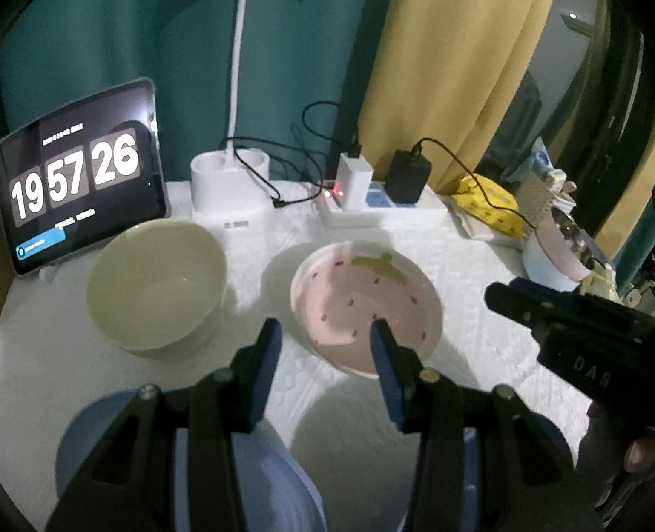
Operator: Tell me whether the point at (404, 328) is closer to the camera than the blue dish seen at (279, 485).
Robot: no
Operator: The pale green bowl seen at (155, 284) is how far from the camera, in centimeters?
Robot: about 21.6 cm
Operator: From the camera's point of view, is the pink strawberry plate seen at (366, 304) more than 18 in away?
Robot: no
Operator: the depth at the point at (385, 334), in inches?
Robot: about 4.2 in
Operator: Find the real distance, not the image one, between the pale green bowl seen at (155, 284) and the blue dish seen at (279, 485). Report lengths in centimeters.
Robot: about 20.7 cm
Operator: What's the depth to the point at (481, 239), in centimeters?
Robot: about 36.1 cm
